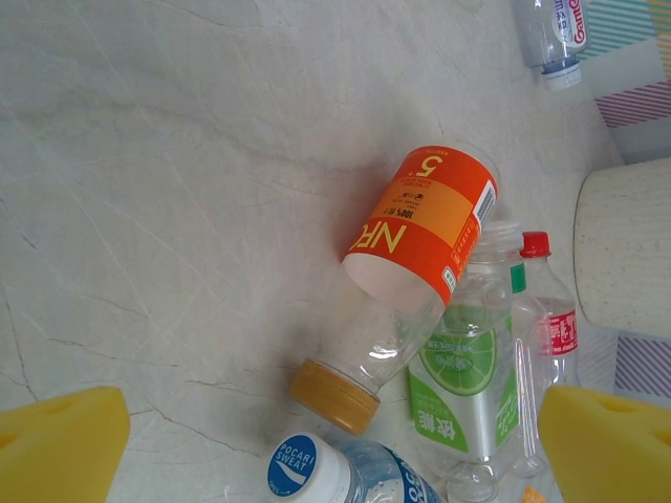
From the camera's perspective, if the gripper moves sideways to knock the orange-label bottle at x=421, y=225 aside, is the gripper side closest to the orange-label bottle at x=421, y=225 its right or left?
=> right
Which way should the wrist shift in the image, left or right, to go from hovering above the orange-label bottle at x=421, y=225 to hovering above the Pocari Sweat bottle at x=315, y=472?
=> left
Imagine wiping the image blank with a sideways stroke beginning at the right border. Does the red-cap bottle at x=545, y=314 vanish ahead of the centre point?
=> yes
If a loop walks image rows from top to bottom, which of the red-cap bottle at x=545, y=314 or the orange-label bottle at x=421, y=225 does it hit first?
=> the orange-label bottle
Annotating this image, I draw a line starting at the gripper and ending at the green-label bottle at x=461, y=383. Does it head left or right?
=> right
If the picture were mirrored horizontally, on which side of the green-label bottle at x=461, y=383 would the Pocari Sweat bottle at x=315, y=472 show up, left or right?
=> right
